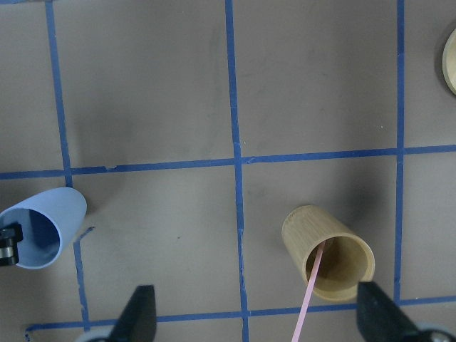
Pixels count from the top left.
Relative to the jaws, the side-to-side position of the cup at pixel 50,216 is 21 centimeters to the left.
